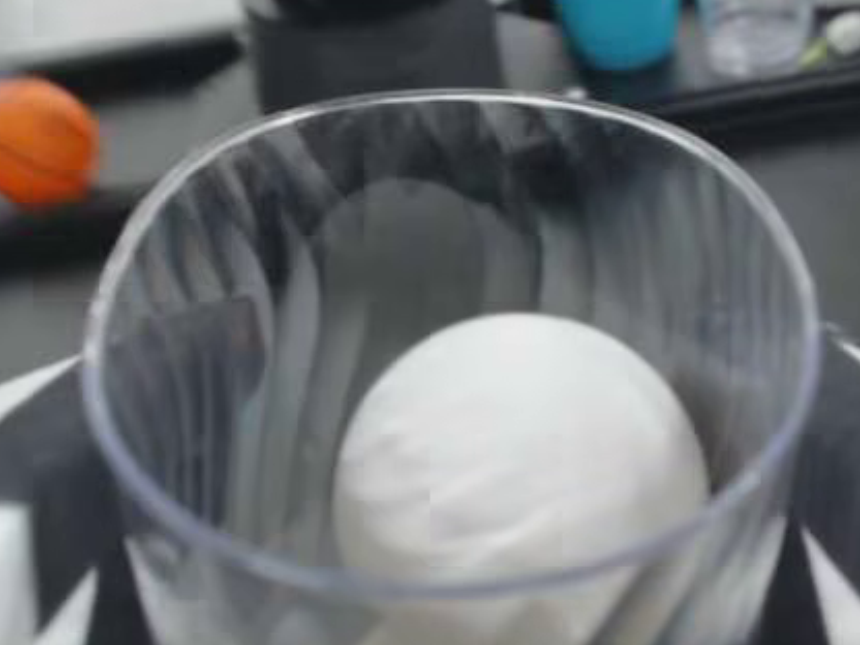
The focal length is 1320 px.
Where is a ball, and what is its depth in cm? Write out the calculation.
Position in the image: (32, 135)
Endpoints: (33, 79), (33, 205)
Size in the image = 205 - 79 = 126 px
True size ≈ 6.4 cm
Depth = focal length * true size / size in the image = 1320 * 6.4 / 126 = 67.0 cm
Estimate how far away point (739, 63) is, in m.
0.696
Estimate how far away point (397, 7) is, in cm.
59.8
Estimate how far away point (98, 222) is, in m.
0.640
